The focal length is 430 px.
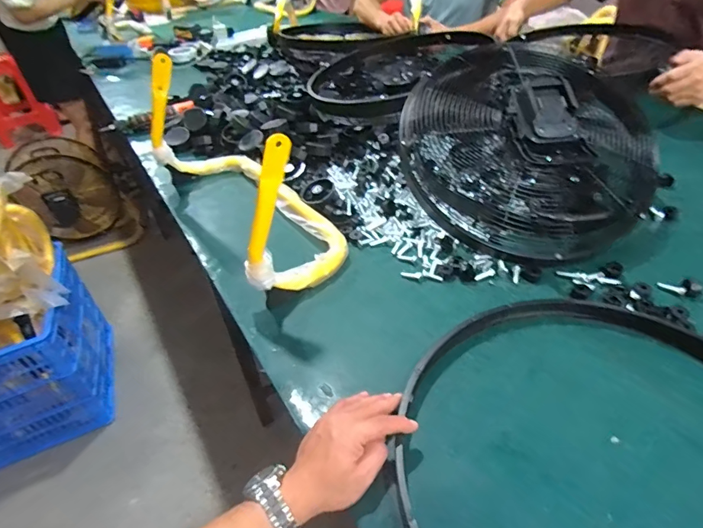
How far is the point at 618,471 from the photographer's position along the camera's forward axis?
17.84 inches

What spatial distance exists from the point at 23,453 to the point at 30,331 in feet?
1.641

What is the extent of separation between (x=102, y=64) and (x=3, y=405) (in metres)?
1.487

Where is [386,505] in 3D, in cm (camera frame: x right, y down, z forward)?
(3.5, 24.7, 44.0)

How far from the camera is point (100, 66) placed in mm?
1935

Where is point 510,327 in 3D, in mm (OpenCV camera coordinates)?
(224, 89, 608)

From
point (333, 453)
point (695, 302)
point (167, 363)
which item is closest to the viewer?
point (333, 453)

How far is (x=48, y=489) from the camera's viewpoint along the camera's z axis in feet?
4.361

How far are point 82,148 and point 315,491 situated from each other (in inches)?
103.78

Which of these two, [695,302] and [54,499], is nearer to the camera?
[695,302]

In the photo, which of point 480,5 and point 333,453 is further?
point 480,5

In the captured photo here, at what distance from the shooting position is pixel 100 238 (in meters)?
2.497

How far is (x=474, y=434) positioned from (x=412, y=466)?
8.5 centimetres

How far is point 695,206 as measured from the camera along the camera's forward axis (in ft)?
2.711

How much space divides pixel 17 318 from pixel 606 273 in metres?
1.409

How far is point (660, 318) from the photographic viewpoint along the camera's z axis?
1.957 ft

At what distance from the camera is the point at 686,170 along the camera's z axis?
94.0 centimetres

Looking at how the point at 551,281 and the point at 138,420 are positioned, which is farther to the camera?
the point at 138,420

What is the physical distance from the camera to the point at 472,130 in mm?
938

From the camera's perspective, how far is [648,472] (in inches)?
17.72

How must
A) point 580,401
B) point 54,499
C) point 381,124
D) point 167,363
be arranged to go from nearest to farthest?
point 580,401
point 381,124
point 54,499
point 167,363

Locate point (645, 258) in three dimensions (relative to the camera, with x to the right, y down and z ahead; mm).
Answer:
(480, -9, 702)

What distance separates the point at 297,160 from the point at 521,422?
69.9 centimetres
